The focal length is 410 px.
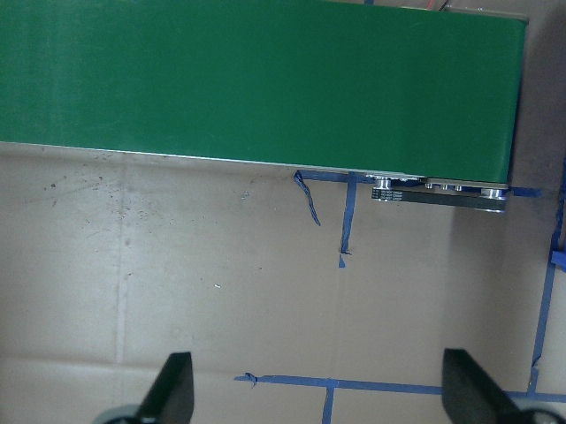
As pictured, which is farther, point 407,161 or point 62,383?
point 62,383

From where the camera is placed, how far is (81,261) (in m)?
0.46

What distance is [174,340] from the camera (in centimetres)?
47.2

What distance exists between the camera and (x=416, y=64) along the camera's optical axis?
375 mm

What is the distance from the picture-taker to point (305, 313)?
0.47 meters

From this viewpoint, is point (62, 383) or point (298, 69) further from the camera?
point (62, 383)

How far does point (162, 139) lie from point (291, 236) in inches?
6.84

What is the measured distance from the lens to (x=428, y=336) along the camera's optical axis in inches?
18.66

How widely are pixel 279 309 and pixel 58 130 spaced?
289mm

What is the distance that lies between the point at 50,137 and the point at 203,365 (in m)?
0.29

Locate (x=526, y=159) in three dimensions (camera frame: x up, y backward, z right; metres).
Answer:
(0.058, -0.455, 0.268)

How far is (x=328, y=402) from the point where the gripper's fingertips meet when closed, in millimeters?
363

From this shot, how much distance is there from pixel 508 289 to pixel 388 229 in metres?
0.16

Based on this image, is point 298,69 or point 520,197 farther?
point 520,197

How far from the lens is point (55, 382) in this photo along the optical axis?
1.560 ft

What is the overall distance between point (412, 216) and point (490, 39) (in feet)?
0.62

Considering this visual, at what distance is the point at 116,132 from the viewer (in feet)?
1.23

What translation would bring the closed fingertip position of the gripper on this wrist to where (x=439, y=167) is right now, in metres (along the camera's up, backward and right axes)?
(0.099, -0.222, 0.132)

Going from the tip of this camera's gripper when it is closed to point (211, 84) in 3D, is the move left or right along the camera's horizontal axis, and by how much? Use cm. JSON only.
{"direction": "left", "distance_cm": 7.8}

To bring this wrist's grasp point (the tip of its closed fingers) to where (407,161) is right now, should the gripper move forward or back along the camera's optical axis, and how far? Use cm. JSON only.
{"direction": "forward", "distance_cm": 22.2}

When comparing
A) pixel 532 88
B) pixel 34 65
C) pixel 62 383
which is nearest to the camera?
pixel 34 65

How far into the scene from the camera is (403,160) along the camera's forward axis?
0.38m

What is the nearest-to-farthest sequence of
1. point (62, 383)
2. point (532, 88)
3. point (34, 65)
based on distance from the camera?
point (34, 65) → point (532, 88) → point (62, 383)

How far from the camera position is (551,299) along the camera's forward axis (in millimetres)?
471

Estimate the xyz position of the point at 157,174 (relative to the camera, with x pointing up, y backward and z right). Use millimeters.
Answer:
(41, -452, -140)

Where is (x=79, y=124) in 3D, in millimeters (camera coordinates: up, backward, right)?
(79, -374, -187)

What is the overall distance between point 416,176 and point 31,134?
354 millimetres
